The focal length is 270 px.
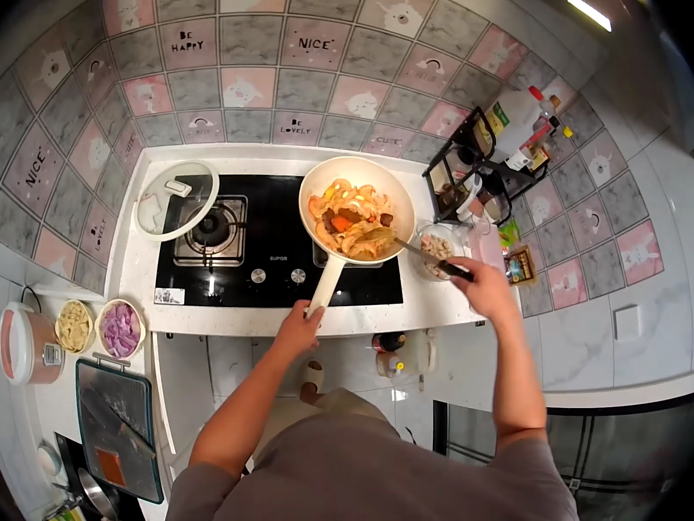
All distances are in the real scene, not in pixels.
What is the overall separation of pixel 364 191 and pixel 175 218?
55.6 centimetres

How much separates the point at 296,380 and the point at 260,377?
1.035 meters

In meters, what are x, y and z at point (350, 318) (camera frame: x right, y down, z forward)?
(0.009, 0.159, 0.726)

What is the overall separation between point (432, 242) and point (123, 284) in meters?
0.985

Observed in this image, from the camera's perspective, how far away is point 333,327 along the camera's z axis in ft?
2.313

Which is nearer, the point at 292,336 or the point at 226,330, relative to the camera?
the point at 292,336

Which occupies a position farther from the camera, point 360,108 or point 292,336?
point 360,108

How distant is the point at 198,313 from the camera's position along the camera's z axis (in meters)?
0.608

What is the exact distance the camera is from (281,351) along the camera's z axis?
429mm

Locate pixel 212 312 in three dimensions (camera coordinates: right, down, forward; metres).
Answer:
(-0.351, 0.138, 0.628)

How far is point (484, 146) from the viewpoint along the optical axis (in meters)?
0.665

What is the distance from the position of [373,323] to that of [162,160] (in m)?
0.880

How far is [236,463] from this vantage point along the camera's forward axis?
0.270 meters

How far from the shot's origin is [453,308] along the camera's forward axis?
0.836 m

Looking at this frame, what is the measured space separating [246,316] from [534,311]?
3.153ft

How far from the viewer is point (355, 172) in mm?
760

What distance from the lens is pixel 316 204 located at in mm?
692

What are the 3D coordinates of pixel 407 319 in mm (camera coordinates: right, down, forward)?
(181, 175, 764)

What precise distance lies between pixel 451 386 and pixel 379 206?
1.209 metres

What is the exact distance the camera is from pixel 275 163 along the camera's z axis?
32.71 inches
